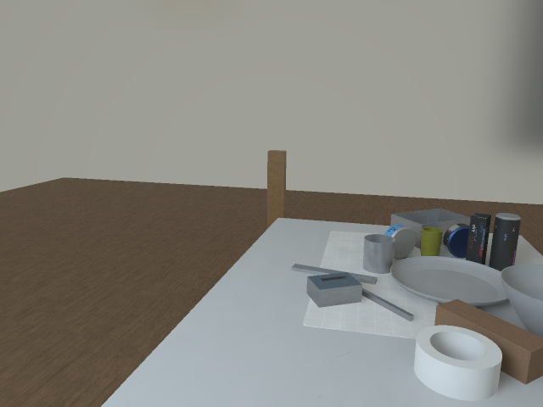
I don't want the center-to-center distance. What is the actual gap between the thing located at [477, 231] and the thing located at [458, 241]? 2.4 centimetres
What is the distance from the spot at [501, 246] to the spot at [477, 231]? 6.1 centimetres
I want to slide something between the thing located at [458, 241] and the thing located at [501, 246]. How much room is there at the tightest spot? 4.7 centimetres
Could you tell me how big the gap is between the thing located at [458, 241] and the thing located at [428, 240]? 1.4 centimetres
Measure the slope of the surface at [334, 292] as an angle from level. 89 degrees
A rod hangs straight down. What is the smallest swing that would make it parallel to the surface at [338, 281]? 87 degrees
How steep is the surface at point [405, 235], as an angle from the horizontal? 90 degrees
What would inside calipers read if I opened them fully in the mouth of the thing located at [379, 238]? 6.7 centimetres
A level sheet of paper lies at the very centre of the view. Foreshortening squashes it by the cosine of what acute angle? 77 degrees
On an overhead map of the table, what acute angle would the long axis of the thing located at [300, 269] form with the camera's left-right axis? 24 degrees
